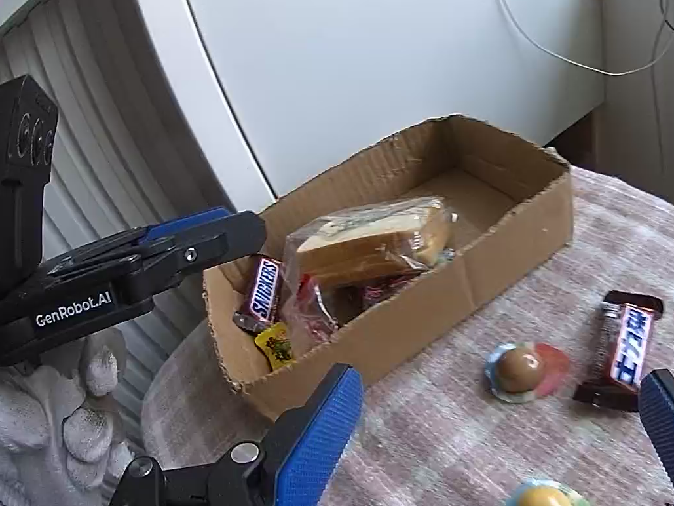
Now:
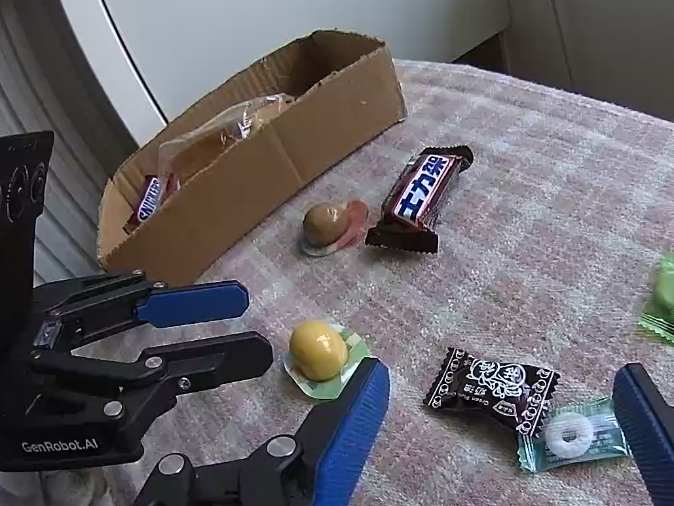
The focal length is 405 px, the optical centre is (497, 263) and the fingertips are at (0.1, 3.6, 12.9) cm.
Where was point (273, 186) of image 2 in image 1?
[447, 314]
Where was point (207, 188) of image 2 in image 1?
[384, 322]
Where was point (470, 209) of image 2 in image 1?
[665, 365]
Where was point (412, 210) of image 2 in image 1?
[629, 374]
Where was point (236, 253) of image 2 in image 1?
[400, 382]
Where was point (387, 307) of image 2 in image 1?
[602, 465]
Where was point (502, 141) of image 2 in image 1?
out of view
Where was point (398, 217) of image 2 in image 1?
[616, 381]
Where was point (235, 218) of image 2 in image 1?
[402, 346]
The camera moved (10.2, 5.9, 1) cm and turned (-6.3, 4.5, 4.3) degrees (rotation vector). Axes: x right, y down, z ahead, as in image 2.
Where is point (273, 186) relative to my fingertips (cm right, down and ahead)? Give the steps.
Match in image 1: (447, 314)
Lens distortion: too large to triangulate
Depth by eye ≈ 24.0 cm
Right of the camera ≈ -15.1 cm
Down from the camera ≈ -5.2 cm
Offset = (right, down, depth) - fingertips = (-15.1, -5.2, 24.0) - (0.1, 3.6, 12.9) = (-15.2, -8.8, 11.1) cm
Between the fingers? no
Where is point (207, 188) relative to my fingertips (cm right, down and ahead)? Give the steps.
Match in image 1: (384, 322)
Lens distortion: too large to triangulate
Depth by eye ≈ 19.9 cm
Right of the camera ≈ -17.8 cm
Down from the camera ≈ -4.6 cm
Offset = (right, down, depth) - fingertips = (-17.8, -4.6, 19.9) - (0.1, 3.6, 12.9) = (-17.9, -8.2, 7.0) cm
Between the fingers? no
